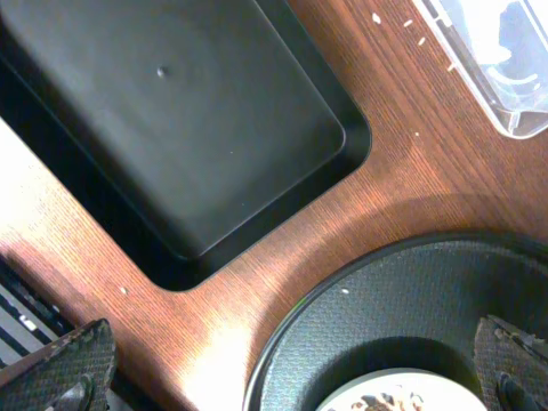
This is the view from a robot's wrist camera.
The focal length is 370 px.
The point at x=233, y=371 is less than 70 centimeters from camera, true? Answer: yep
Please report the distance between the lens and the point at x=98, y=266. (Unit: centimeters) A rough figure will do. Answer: around 31 centimeters
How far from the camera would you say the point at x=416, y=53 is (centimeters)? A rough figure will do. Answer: around 28 centimeters
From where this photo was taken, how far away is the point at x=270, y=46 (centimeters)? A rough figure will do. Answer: around 28 centimeters
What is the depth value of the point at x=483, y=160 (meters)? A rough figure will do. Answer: around 0.30 meters
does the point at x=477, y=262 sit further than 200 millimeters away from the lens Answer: yep
